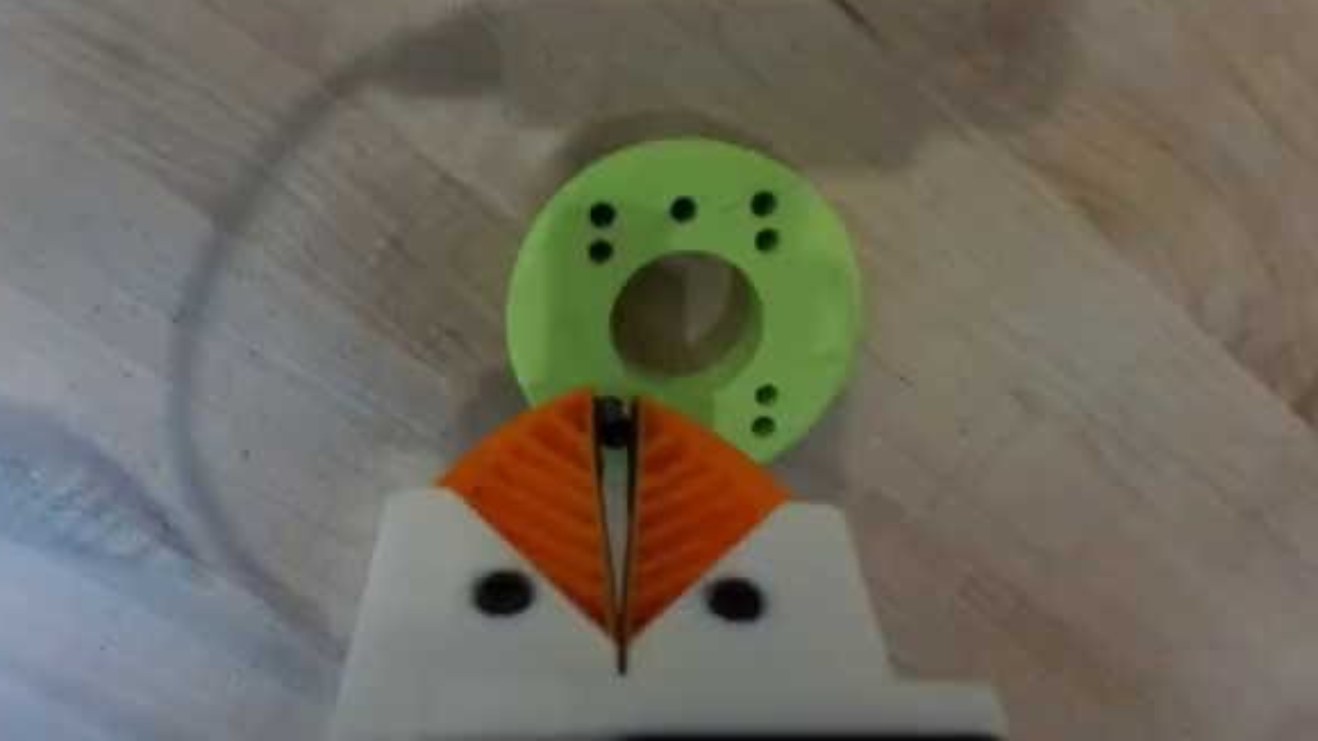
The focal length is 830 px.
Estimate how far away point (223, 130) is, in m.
0.202
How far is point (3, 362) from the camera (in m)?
0.217
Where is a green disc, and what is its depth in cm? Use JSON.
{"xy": [776, 273], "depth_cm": 20.3}
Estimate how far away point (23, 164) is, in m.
0.202
